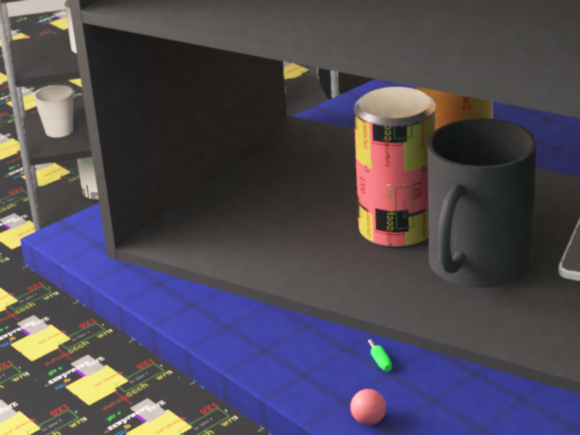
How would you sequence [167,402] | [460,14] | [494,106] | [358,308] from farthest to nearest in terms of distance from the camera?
1. [167,402]
2. [494,106]
3. [358,308]
4. [460,14]

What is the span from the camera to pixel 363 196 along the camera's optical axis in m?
1.145

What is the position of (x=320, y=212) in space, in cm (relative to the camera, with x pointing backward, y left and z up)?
(-121.5, -2.7, 0.4)

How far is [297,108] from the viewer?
2.555 meters

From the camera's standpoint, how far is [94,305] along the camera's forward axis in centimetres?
116.5

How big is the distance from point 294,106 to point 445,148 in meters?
1.459

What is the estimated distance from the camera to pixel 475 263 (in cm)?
108.7

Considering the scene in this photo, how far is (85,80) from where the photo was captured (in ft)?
3.619

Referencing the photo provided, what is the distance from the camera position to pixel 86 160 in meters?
2.569

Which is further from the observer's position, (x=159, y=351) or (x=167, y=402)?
(x=167, y=402)

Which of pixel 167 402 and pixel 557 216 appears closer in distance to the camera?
pixel 557 216

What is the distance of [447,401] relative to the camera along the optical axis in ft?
3.256

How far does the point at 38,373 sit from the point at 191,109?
1.046m

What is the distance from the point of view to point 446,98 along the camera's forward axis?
117.4cm

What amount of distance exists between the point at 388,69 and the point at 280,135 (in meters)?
0.411

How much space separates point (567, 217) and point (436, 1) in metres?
0.251

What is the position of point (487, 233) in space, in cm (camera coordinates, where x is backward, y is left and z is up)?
(-107.1, -15.4, -1.2)

